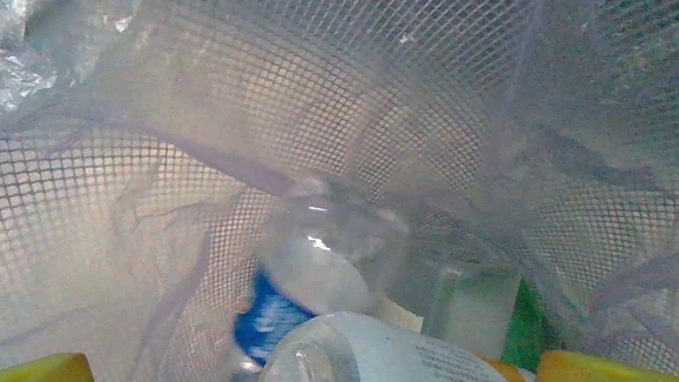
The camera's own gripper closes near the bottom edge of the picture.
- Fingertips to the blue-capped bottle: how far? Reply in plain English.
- Distance from the fingertips to the blue-capped bottle: 11.9 centimetres.
